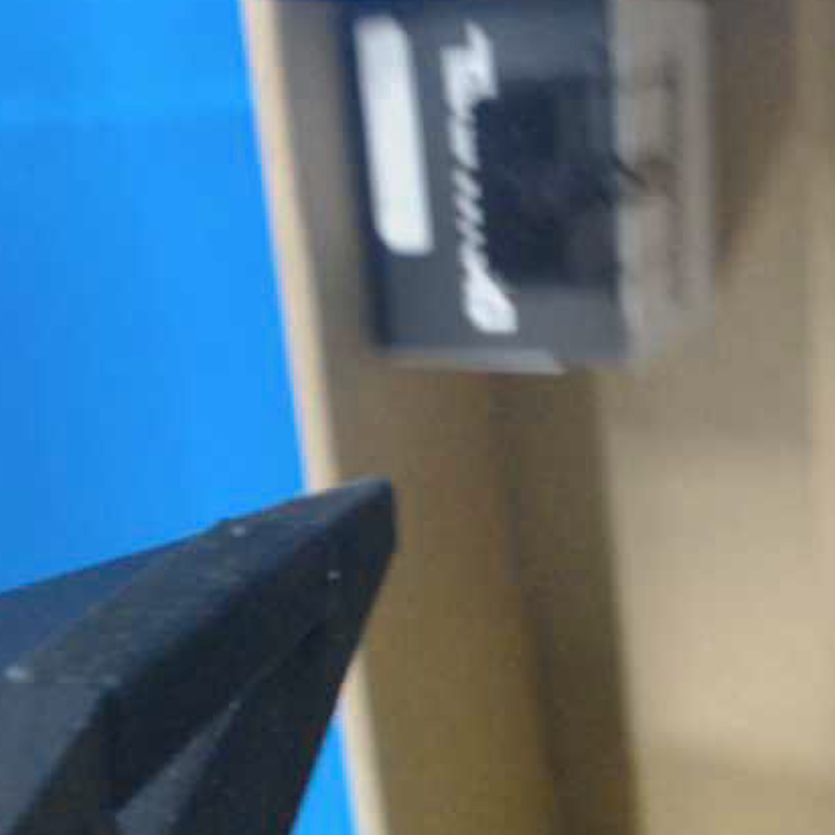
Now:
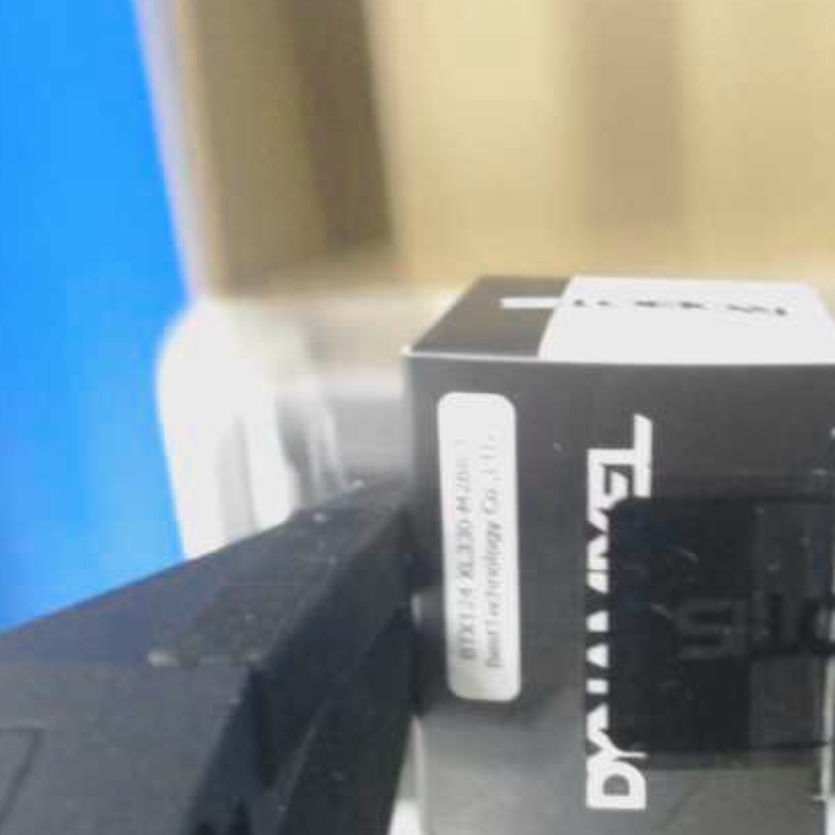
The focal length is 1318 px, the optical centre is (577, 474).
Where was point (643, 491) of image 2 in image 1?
moved
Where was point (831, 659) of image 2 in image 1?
moved
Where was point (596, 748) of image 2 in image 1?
out of view
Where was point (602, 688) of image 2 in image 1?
out of view
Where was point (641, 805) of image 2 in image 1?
out of view
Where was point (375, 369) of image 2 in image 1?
out of view
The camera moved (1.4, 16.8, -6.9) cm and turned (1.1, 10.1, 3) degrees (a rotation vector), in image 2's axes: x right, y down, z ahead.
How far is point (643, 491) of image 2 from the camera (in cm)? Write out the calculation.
Match in image 1: it moved, so can't triangulate
Depth ≈ 13.2 cm
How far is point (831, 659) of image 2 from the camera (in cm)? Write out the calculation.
Match in image 1: it moved, so can't triangulate
Depth ≈ 13.7 cm
